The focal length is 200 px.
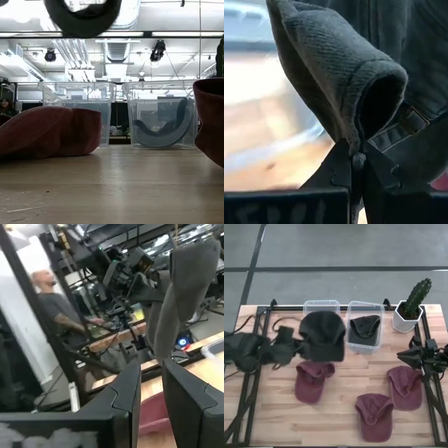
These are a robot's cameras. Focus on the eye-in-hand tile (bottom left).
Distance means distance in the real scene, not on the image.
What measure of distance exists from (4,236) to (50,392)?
324.0 centimetres

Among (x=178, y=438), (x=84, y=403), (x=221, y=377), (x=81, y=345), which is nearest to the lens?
(x=178, y=438)

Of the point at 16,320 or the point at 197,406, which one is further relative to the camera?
the point at 16,320

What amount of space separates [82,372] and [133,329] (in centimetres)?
98.7

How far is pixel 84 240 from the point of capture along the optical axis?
481 mm

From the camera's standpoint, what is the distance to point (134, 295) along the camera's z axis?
436 millimetres

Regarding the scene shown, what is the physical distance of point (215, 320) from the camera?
3.67 meters

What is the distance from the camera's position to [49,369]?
13.248 feet

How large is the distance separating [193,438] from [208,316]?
444.6 cm

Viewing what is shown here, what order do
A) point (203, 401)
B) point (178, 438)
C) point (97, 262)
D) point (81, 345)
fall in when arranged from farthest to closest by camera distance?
point (81, 345) > point (97, 262) > point (178, 438) > point (203, 401)

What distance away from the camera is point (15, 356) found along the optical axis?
3415 mm

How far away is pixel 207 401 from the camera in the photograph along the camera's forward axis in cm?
6.1

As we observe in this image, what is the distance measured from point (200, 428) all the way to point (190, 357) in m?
0.76

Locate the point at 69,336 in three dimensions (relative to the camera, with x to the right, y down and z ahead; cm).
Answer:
(-42.7, -0.1, 215.0)

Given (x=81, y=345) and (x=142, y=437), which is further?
(x=81, y=345)

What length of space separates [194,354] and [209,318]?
11.729 feet

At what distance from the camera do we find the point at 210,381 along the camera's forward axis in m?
0.60

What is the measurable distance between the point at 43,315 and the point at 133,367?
73.7cm

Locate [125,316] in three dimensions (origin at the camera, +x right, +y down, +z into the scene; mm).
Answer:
(134, -191, 2000)

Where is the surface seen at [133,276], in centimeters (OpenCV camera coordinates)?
(4.6, -12.6, 42.7)

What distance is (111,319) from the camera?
7.164ft

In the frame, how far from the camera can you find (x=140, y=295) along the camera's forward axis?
434 millimetres

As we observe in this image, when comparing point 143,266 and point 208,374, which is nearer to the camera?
point 143,266
